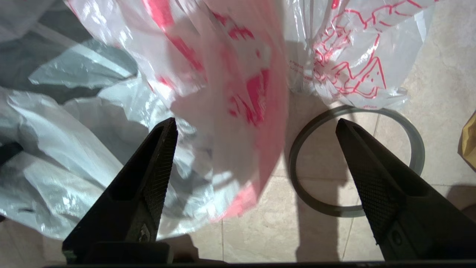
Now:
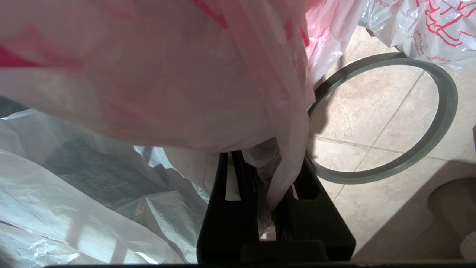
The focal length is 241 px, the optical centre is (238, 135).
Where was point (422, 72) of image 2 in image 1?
[378, 115]
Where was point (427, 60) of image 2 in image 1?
[364, 108]
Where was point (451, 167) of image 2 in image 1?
[459, 192]
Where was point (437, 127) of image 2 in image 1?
[416, 156]
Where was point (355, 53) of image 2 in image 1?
[315, 110]
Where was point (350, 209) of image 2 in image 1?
[370, 244]
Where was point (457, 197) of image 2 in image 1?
out of view
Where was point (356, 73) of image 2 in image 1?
[320, 124]
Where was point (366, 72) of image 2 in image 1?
[330, 122]
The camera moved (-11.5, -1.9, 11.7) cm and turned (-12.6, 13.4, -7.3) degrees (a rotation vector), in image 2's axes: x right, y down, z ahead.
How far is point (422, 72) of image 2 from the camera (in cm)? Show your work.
Same point in image 1: (378, 115)
Lens distortion: small
Corrected for the turn = (378, 115) rotated by (12.6, -13.4, 7.3) degrees = (318, 78)
Parallax in x = 318 - 422 = -104 px
Pixels from centre = 318 - 238 = 80 px
Depth = (focal length * move right - pixels from centre * move ahead) / parallax = (241 * (-11.5) - 80 * 11.7) / (-104) = (-2771.5 - 936) / (-104) = -3707.5 / (-104) = 35.6 cm
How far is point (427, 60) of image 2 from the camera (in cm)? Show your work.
Same point in image 1: (364, 108)
Lens distortion: small
Corrected for the turn = (364, 108) rotated by (12.6, -13.4, 7.3) degrees = (308, 69)
Parallax in x = 308 - 427 = -119 px
Pixels from centre = 308 - 238 = 70 px
Depth = (focal length * move right - pixels from centre * move ahead) / parallax = (241 * (-11.5) - 70 * 11.7) / (-119) = (-2771.5 - 819) / (-119) = -3590.5 / (-119) = 30.2 cm
